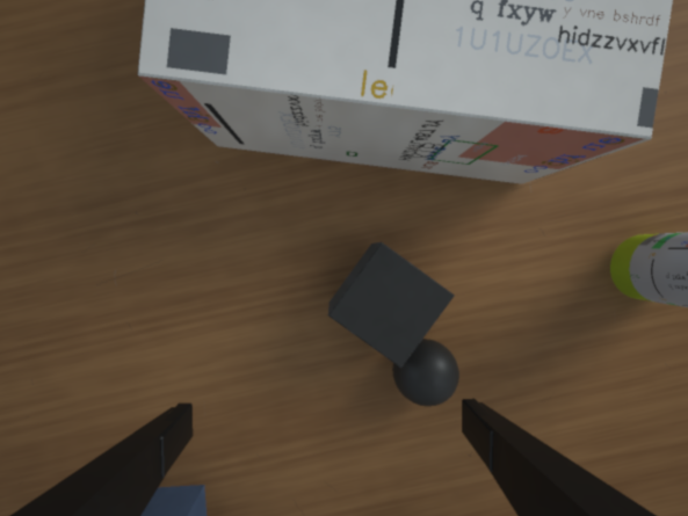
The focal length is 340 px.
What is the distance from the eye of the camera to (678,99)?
0.760 ft

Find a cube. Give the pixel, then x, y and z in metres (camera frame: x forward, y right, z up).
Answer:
[389,303], at (0.180, 0.024, -0.024)

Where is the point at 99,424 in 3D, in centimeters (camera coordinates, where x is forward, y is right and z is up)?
(22.5, -16.7, -11.3)

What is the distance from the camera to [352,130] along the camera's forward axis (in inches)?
6.49

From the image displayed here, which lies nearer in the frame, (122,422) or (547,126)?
(547,126)

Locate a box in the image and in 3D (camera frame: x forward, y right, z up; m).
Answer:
(413, 71), at (0.133, 0.027, 0.073)

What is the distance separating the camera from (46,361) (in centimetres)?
22.3

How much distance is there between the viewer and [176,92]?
0.143 m

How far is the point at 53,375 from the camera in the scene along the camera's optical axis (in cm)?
22.3

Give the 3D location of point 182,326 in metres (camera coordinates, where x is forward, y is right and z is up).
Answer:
(0.225, -0.109, -0.046)

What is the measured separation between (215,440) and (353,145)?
212mm

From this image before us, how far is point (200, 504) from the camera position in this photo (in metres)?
0.220

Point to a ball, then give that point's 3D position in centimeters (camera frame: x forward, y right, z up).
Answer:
(428, 375), at (19.2, 4.7, -6.6)

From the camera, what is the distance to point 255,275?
0.226m

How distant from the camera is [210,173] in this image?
0.732ft

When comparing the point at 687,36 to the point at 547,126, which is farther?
the point at 687,36

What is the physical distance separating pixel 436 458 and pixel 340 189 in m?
0.194

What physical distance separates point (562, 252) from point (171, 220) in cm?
26.2

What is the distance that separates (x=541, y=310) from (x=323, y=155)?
0.178 meters
